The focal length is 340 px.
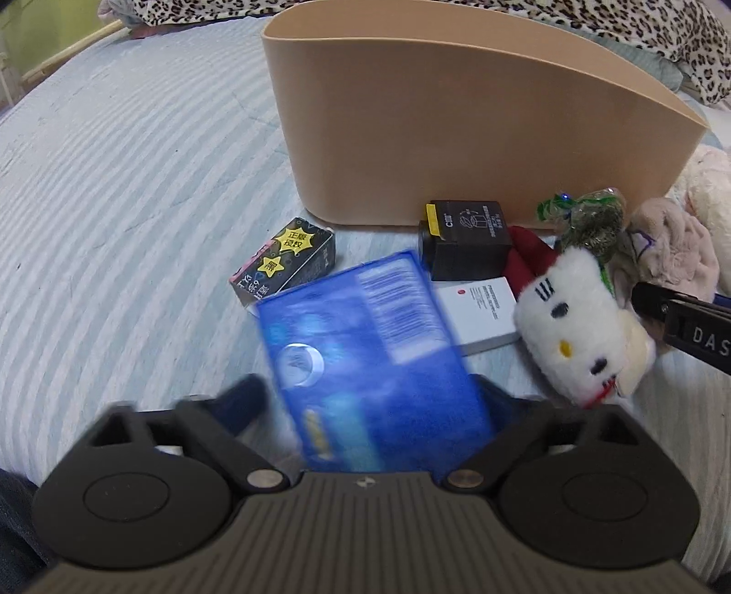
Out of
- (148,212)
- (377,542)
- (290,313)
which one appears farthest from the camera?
(148,212)

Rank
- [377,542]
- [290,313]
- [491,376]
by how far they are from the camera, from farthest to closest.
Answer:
[491,376]
[290,313]
[377,542]

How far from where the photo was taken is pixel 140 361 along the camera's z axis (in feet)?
0.484

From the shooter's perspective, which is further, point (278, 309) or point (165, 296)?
point (165, 296)

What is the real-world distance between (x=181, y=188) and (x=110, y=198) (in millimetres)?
72

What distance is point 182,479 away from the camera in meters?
0.054

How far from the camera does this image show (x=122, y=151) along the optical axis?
245 millimetres

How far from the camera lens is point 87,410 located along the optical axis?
0.424 ft

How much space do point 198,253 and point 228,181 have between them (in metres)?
0.066

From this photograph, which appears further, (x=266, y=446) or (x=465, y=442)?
(x=266, y=446)

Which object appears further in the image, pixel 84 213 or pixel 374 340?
pixel 84 213

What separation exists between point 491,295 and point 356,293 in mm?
75

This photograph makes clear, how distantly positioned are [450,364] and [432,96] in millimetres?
105

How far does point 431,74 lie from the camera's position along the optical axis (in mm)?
112

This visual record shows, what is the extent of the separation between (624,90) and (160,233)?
0.908 ft

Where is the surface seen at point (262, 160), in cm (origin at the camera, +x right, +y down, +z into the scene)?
(-7.7, -10.2, 23.2)

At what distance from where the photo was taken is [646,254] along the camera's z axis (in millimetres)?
144

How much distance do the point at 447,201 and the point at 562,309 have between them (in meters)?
0.083

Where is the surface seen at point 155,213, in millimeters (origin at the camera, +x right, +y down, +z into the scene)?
(-149, -60, 202)

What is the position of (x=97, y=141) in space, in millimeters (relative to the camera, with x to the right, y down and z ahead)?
(-299, -173, 259)

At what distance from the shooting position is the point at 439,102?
12.3 centimetres

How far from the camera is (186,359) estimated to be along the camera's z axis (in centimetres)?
15.0

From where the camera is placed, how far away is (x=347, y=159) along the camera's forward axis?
0.507 feet
